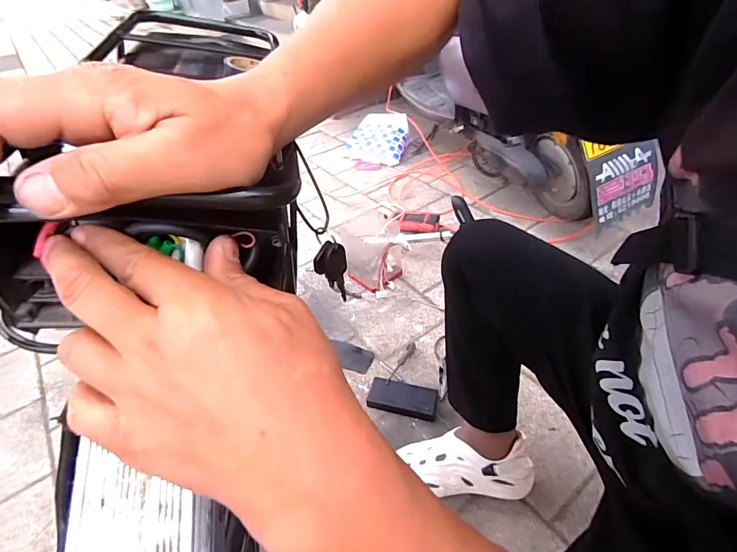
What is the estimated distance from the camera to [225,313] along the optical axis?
0.586 ft

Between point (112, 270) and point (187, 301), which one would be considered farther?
point (112, 270)

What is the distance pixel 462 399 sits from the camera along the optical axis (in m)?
0.73

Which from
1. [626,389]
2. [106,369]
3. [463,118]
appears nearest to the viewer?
[106,369]

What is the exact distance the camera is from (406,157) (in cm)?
198.2

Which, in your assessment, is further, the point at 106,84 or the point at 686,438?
the point at 686,438

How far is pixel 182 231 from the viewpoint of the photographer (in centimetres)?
22.1

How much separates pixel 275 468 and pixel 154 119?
0.16 meters

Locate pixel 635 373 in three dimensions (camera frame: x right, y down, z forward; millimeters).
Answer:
(234, 85, 358)

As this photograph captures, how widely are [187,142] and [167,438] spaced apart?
130mm

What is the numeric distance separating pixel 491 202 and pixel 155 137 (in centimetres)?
158.0

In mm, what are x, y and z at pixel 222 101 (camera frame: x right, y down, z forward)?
(-74, -89, 208)

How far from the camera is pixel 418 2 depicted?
0.29 m

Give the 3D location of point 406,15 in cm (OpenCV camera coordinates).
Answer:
(2.6, -18.3, 28.7)

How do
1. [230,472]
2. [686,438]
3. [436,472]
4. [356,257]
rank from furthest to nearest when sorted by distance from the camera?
1. [356,257]
2. [436,472]
3. [686,438]
4. [230,472]

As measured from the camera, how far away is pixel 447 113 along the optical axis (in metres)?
1.69

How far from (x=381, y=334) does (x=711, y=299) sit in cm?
96.6

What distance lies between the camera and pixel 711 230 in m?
0.23

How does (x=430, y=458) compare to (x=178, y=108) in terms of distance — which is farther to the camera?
(x=430, y=458)

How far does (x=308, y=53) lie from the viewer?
254mm

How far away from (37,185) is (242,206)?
0.09m

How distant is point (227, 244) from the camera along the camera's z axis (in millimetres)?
233

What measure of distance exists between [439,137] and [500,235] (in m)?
1.50
